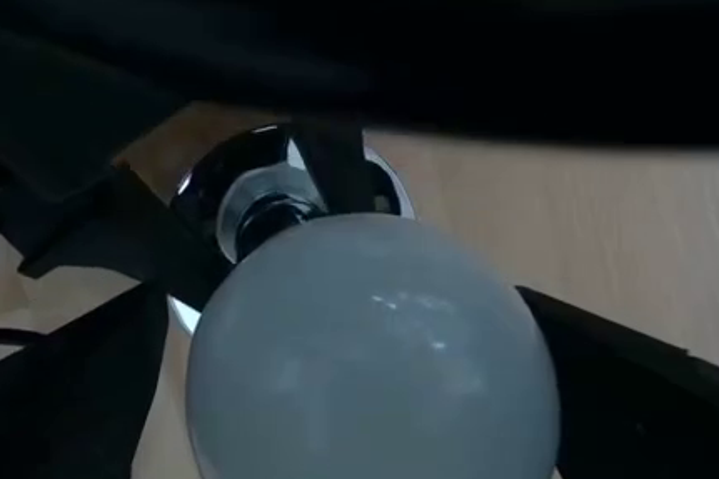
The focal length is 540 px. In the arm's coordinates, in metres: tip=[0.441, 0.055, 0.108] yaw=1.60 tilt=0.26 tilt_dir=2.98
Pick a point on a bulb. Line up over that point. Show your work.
Bulb: pixel (374, 396)
Going straight down, the gripper lands at: (336, 299)
Offset right in the picture: about 0.000 m
Offset up in the picture: about -0.003 m
Picture right, in the arm's axes = (cos(yaw), sin(yaw)) = (cos(1.60), sin(1.60)) = (-0.029, 1.000)
Picture up, in the arm's axes = (-sin(yaw), cos(yaw)) = (-1.000, -0.029)
Move = offset right * picture right + offset up * picture up = 0.000 * (-0.029, 1.000) + (-0.003) * (-1.000, -0.029) = (0.003, 0.000) m
Goal = tip + move = (0.441, 0.055) + (0.003, 0.000) = (0.444, 0.055) m
Distance to move = sqrt(0.003^2 + 0.000^2) = 0.003 m
Lined up already (within 0.02 m)? 0.003 < 0.02, so yes
